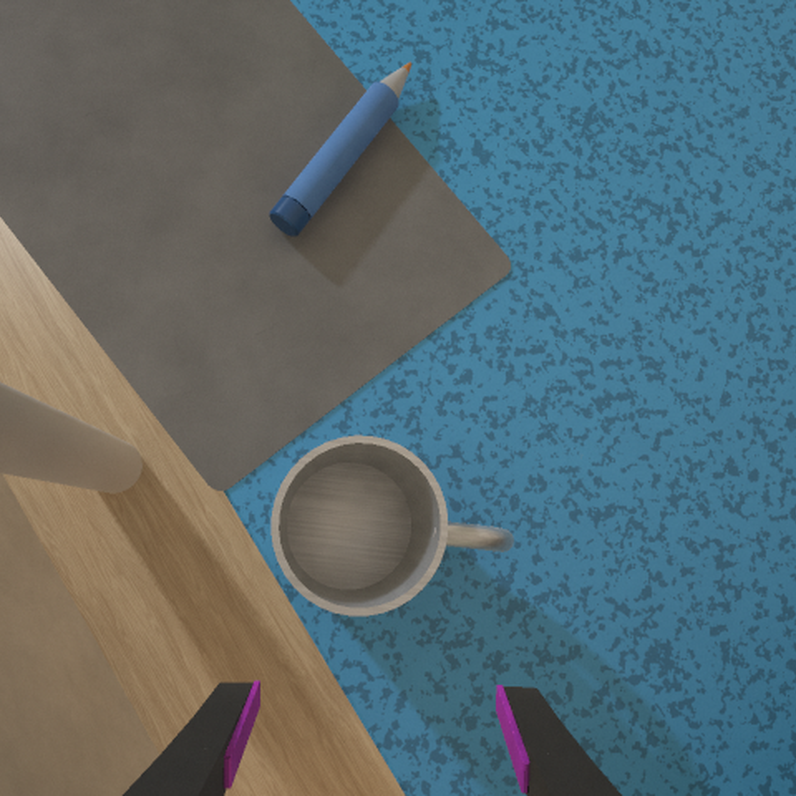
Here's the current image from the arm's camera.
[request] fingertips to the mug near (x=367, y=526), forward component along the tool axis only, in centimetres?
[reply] 19.6 cm
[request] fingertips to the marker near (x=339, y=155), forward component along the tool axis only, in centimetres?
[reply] 23.0 cm
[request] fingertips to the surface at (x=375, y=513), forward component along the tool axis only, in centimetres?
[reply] 19.8 cm
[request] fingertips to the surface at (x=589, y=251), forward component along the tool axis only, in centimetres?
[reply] 25.4 cm
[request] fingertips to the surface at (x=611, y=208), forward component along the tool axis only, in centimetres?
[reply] 26.3 cm
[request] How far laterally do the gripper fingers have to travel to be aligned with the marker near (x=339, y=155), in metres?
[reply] 0.023 m left
